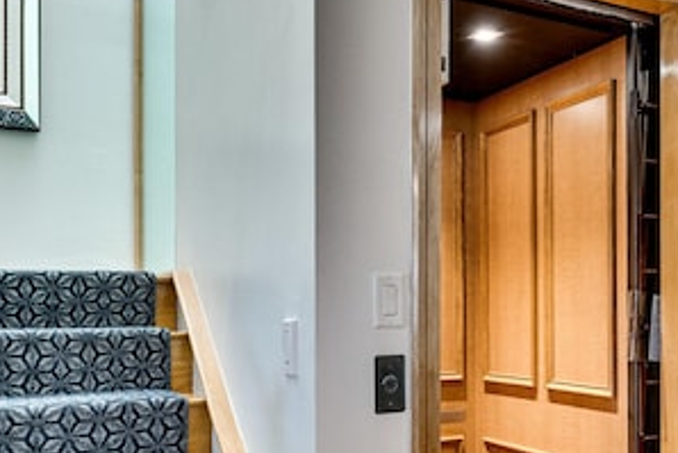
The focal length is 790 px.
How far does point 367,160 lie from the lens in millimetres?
1680

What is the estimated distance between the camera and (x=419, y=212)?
1.72m

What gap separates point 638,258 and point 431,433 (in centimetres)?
102

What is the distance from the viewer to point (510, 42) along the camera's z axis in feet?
9.26

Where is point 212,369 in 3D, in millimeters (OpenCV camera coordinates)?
(-379, 441, 2439)

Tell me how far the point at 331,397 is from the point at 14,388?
1230 mm

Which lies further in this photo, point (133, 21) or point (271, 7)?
point (133, 21)

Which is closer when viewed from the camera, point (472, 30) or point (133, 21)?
point (472, 30)

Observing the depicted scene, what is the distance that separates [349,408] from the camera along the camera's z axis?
1.62 meters

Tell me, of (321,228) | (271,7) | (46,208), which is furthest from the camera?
(46,208)

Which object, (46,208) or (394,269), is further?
(46,208)

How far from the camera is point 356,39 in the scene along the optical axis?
170cm

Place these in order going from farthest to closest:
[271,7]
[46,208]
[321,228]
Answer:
[46,208] > [271,7] > [321,228]

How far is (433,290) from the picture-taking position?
1720 mm

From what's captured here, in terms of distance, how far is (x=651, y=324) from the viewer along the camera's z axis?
7.44ft

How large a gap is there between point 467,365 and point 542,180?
2.85 ft

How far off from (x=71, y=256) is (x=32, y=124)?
1.83 ft

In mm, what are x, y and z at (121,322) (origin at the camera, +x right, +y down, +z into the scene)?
(-748, 340, 2838)

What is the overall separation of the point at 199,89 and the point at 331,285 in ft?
4.34

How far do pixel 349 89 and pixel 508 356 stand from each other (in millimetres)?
1816

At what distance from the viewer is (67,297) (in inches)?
110

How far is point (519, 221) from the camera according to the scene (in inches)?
124

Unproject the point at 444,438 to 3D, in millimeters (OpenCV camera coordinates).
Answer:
(450, 896, 3263)
